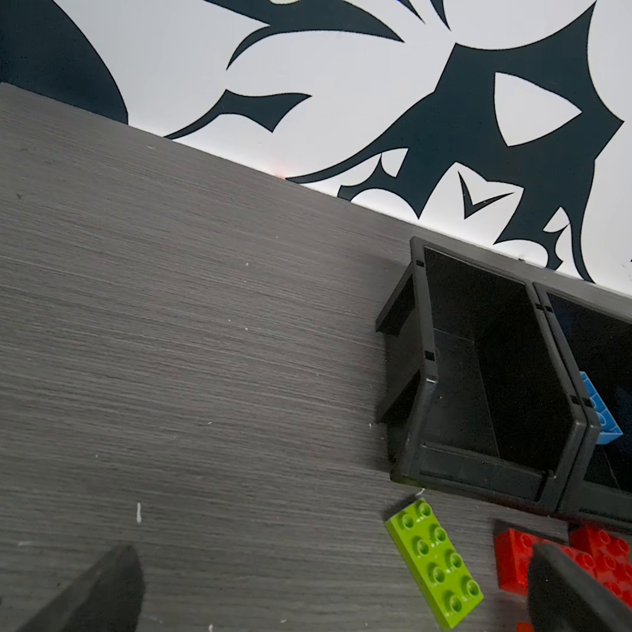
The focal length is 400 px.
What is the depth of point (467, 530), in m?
0.280
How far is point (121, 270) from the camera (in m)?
0.319
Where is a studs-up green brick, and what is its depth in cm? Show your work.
Location: (452, 591)
Edge pixels: (414, 577), (456, 550)
Size in pixels = sqrt((456 - 414)^2 + (577 - 550)^2) = 50 px
Real size: about 3.1 cm
Depth = focal length * real size / size in pixels = 400 * 3.1 / 50 = 24.8 cm
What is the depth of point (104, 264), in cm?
31.7
